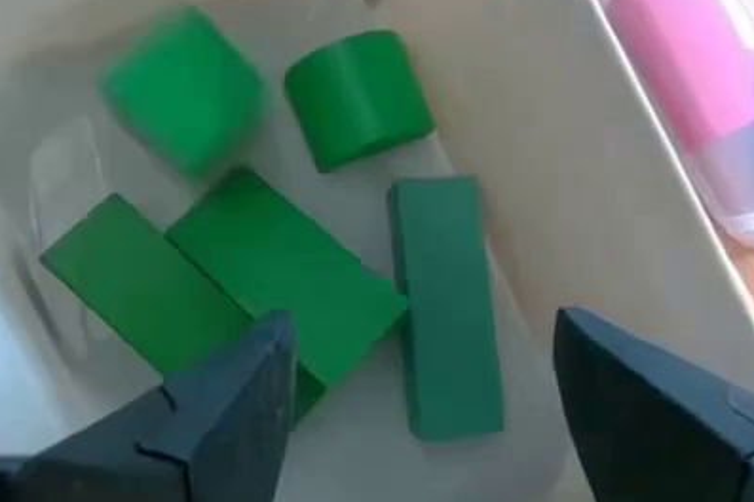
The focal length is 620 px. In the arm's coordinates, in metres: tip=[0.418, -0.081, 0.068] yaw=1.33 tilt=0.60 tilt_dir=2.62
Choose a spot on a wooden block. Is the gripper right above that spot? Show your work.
Wooden block: pixel (451, 362)
Spot straight below the gripper: (375, 341)
Error right in the picture ≈ 0.023 m
Error up in the picture ≈ -0.005 m
Picture right, in the arm's axes = (cos(yaw), sin(yaw)) = (cos(1.33), sin(1.33)) = (0.238, 0.971)
Picture up, in the arm's axes = (-sin(yaw), cos(yaw)) = (-0.971, 0.238)
Move = error right * picture right + error up * picture up = 0.023 * (0.238, 0.971) + (-0.005) * (-0.971, 0.238) = (0.010, 0.021) m
Goal = tip + move = (0.418, -0.081) + (0.010, 0.021) = (0.428, -0.060) m
Distance to move = sqrt(0.010^2 + 0.021^2) = 0.023 m
Lined up (within 0.02 m)? 0.023 >= 0.02, so no
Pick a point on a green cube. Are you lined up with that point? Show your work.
Green cube: pixel (181, 86)
Spot straight below the gripper: (375, 341)
Error right in the picture ≈ -0.051 m
Error up in the picture ≈ 0.062 m
Picture right, in the arm's axes = (cos(yaw), sin(yaw)) = (cos(1.33), sin(1.33)) = (0.238, 0.971)
Picture up, in the arm's axes = (-sin(yaw), cos(yaw)) = (-0.971, 0.238)
Move = error right * picture right + error up * picture up = -0.051 * (0.238, 0.971) + 0.062 * (-0.971, 0.238) = (-0.072, -0.035) m
Goal = tip + move = (0.418, -0.081) + (-0.072, -0.035) = (0.346, -0.116) m
Distance to move = sqrt((-0.072)^2 + (-0.035)^2) = 0.080 m
Lined up (within 0.02 m)? 0.080 >= 0.02, so no
